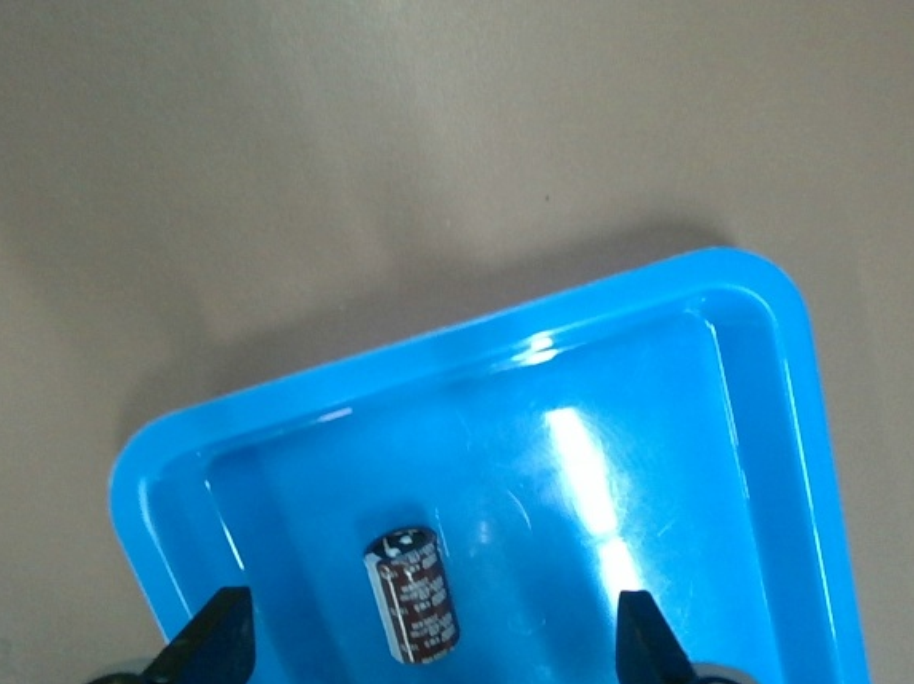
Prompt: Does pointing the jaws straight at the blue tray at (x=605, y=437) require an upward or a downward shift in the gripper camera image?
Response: Up

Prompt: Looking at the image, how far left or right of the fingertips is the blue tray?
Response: Right: 6.5cm

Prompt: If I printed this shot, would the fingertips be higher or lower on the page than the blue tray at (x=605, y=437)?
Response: Lower

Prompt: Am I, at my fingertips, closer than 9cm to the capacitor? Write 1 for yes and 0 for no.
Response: 1

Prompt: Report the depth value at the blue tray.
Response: Roughly 25.9cm

